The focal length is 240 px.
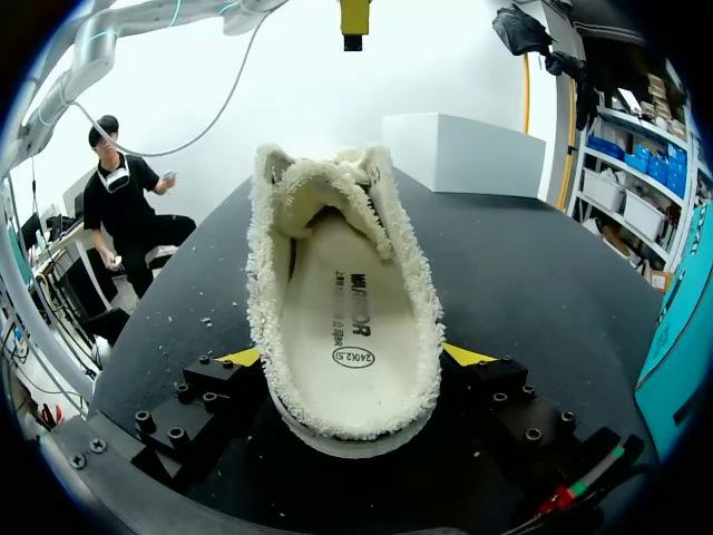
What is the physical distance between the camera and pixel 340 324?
10.3 centimetres

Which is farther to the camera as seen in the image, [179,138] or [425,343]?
[179,138]

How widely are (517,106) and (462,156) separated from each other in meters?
1.822

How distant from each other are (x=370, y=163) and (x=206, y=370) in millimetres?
120

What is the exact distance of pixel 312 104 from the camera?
1202 millimetres

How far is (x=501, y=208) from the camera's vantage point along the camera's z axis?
33.0cm

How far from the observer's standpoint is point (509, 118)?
132.1 centimetres

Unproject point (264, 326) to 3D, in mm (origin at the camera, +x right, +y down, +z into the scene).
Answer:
(-34, 22, 79)

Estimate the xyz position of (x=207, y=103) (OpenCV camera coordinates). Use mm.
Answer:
(-957, -1034, 1002)

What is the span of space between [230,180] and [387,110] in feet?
3.734

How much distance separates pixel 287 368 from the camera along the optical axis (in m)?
0.074

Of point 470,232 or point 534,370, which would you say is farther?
point 470,232

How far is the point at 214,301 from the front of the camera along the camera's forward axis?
15.9 cm

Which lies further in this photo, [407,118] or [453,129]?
[407,118]

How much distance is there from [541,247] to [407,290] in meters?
0.242

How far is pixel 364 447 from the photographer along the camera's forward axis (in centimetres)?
6.2

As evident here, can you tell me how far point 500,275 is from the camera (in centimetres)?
18.2

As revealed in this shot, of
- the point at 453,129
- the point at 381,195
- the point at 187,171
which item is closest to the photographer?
the point at 381,195

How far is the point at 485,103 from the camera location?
1.262 meters

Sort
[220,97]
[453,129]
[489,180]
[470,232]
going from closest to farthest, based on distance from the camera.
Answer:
[470,232] → [453,129] → [489,180] → [220,97]

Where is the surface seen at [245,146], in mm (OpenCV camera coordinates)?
(-723, -764, 1257)

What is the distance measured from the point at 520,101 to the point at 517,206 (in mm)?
1855
